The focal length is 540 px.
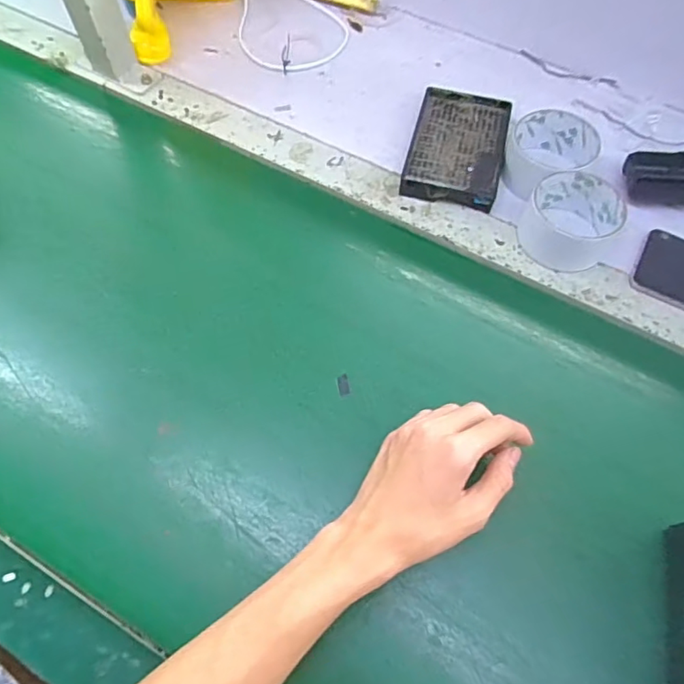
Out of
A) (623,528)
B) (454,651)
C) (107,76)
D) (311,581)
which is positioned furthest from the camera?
(107,76)

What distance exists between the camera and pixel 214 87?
60.5cm

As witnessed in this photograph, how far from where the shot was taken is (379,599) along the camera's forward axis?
36.9 cm

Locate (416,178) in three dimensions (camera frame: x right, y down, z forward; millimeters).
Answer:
(71, -156, 530)

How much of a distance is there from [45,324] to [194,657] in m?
0.308

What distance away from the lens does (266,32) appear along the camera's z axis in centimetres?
64.6

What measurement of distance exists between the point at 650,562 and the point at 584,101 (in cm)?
47.0

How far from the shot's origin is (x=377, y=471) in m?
0.370

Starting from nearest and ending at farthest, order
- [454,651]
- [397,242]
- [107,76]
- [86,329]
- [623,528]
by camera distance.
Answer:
[454,651]
[623,528]
[86,329]
[397,242]
[107,76]

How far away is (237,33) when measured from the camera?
0.649 metres

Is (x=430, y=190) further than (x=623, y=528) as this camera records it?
Yes

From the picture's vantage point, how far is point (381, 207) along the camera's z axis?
1.743ft

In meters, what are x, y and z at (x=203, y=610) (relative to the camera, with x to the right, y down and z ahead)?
(-0.096, 0.187, 0.370)

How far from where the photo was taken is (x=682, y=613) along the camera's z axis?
0.347m

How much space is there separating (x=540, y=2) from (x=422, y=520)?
2.276ft

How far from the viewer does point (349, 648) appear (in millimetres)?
359

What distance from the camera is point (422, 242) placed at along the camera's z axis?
518 mm

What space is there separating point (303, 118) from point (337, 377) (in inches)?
12.05

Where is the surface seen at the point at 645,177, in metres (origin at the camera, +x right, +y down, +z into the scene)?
(0.279, -0.150, 0.512)

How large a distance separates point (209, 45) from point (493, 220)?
389mm

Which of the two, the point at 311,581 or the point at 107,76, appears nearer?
the point at 311,581

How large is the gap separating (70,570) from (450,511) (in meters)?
0.267

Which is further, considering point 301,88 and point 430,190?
point 301,88
